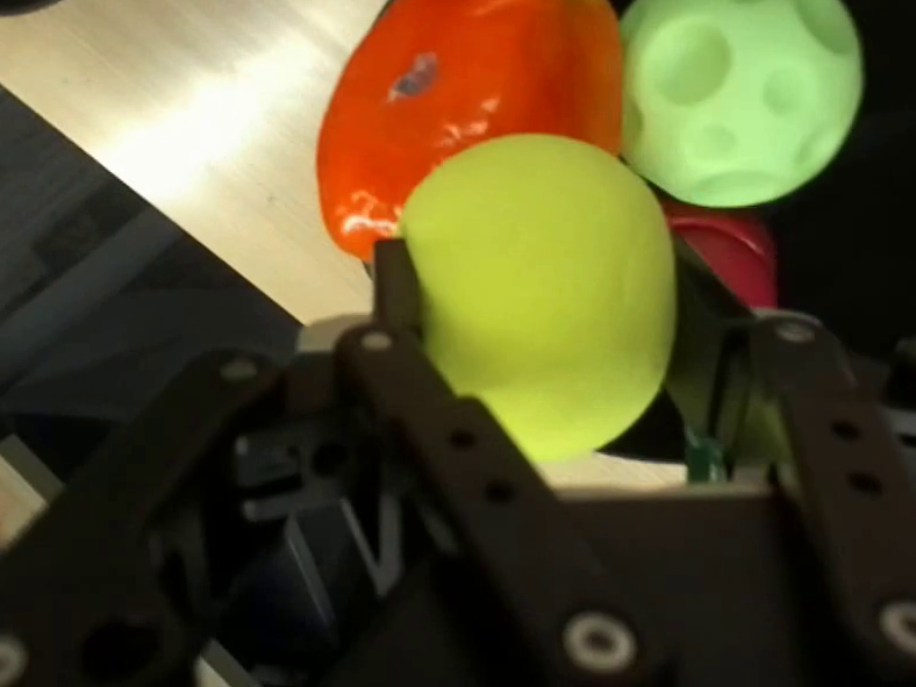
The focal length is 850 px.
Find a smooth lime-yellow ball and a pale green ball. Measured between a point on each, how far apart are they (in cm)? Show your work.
Smooth lime-yellow ball: pixel (535, 303), depth ≈ 14.1 cm
Pale green ball: pixel (744, 83), depth ≈ 18.9 cm
Gap in the image plane ≈ 7.1 cm
Depth gap = 18.9 − 14.1 = 4.8 cm
Distance = √(gap in the image plane² + depth gap²) = √(7.1² + 4.8²) = 8.6 cm
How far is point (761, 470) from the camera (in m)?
0.11
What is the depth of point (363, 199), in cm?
19.4
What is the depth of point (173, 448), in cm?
10.0
